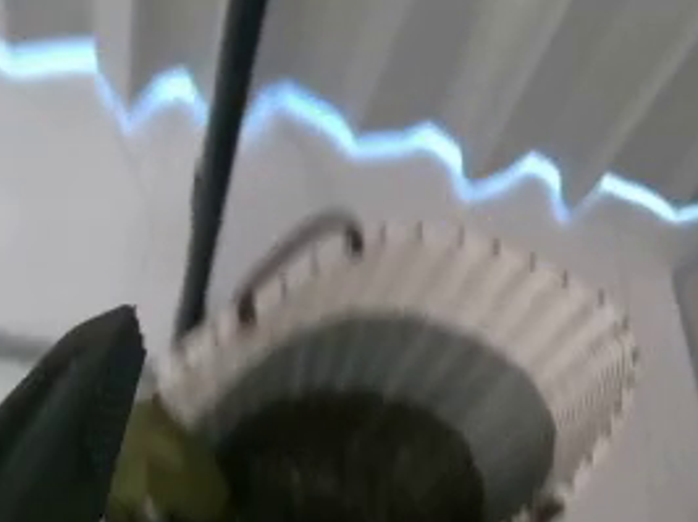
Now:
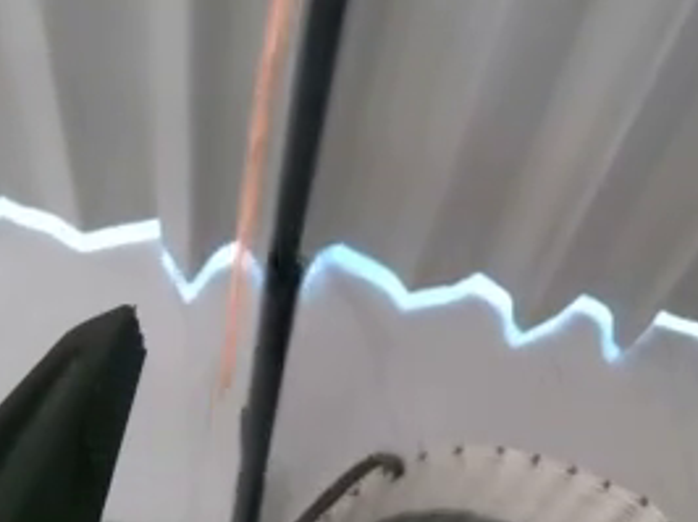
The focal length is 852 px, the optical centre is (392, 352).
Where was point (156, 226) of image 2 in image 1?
[91, 50]
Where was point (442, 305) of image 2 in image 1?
[391, 156]
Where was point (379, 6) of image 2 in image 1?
out of view
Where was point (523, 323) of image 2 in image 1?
[473, 179]
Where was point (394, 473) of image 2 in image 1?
[353, 246]
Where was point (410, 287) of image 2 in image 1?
[359, 131]
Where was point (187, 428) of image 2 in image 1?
[124, 258]
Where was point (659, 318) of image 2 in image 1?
[605, 181]
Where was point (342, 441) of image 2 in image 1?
hidden
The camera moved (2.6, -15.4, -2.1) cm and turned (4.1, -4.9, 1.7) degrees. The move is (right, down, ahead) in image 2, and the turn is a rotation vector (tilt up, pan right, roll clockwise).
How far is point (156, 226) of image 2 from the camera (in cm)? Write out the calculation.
Same point in image 1: (91, 50)
Lens distortion: small
Without the rotation = (91, 50) rotated by (-4.1, 4.9, -1.7) degrees = (169, 131)
Disparity in y = 131 - 226 = -95 px
Pixels from centre = 131 - 352 = -221 px
Depth = (focal length * move down - pixels from centre * move ahead) / disparity = (852 * (-15.4) - (-221) * (-2.1)) / (-95) = (-13120.8 - 464.1) / (-95) = -13584.9 / (-95) = 143.0 cm
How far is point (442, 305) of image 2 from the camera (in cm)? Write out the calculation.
Same point in image 1: (391, 156)
Lens distortion: small
Without the rotation = (391, 156) rotated by (-4.1, 4.9, -1.7) degrees = (459, 218)
Disparity in y = 218 - 305 = -87 px
Pixels from centre = 218 - 352 = -134 px
Depth = (focal length * move down - pixels from centre * move ahead) / disparity = (852 * (-15.4) - (-134) * (-2.1)) / (-87) = (-13120.8 - 281.4) / (-87) = -13402.2 / (-87) = 154.0 cm
